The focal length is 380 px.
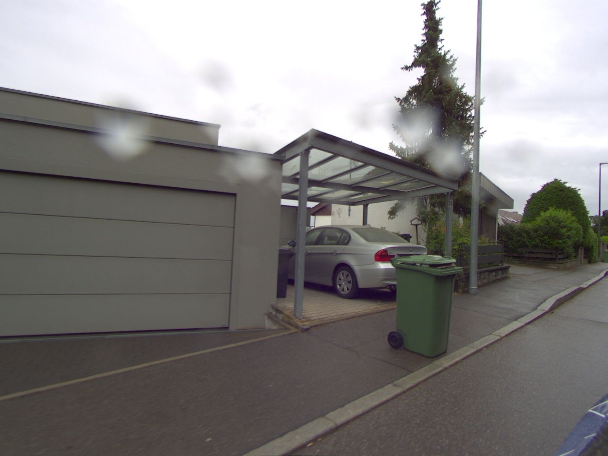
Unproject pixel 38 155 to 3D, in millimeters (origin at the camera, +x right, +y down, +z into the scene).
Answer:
(-3612, -944, 5058)

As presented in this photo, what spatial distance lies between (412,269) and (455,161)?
8171 millimetres

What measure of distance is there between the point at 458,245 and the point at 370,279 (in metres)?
3.08

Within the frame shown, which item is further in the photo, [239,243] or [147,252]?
[239,243]

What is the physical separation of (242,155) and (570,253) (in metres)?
18.9

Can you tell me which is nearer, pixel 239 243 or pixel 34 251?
pixel 34 251

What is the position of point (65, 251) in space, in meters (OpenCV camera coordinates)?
(-3.35, 0.31, 5.22)

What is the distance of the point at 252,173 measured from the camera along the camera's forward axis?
6284 mm

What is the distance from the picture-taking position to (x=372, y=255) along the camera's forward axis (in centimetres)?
688

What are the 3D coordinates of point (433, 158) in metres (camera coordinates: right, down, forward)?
(4.05, -2.10, 11.94)

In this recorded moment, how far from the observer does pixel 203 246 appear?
236 inches

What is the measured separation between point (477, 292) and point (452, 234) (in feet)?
4.30

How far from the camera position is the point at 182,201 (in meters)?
5.88

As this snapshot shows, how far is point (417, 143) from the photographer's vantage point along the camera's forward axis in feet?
41.4

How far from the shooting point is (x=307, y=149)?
562 cm

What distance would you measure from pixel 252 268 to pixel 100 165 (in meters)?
2.71

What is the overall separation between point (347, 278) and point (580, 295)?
6.30 m

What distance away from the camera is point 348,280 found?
7271mm

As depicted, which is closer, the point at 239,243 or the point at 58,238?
the point at 58,238

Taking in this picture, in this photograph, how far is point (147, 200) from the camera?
5.67 meters

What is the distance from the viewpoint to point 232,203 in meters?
6.22
